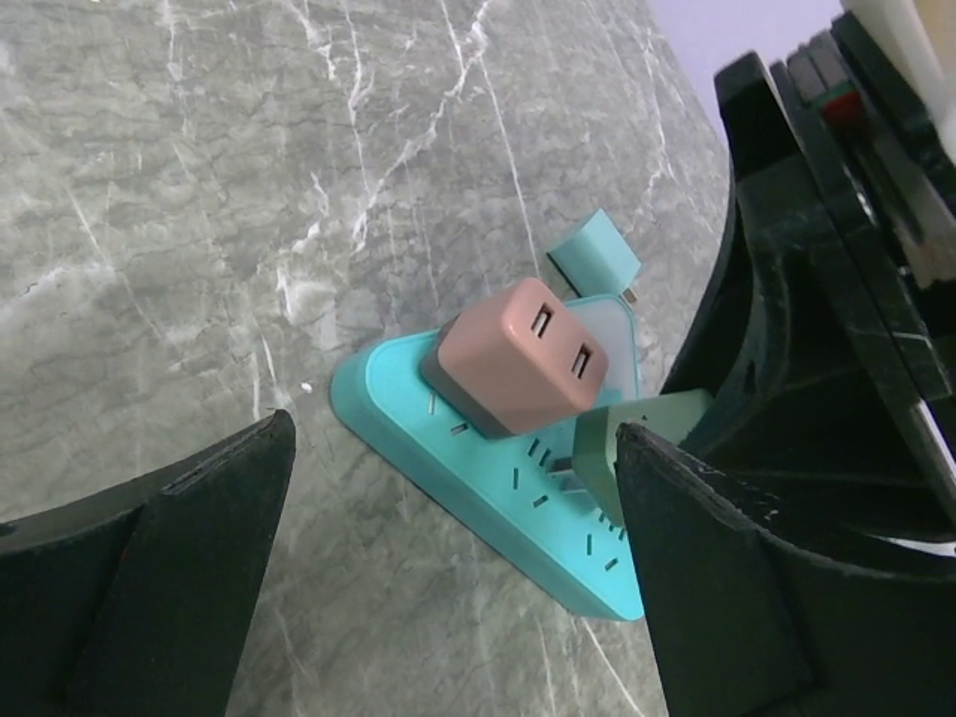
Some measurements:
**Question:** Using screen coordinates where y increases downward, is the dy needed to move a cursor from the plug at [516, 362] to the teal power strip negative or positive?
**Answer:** positive

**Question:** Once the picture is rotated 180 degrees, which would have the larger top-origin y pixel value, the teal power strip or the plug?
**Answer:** the plug

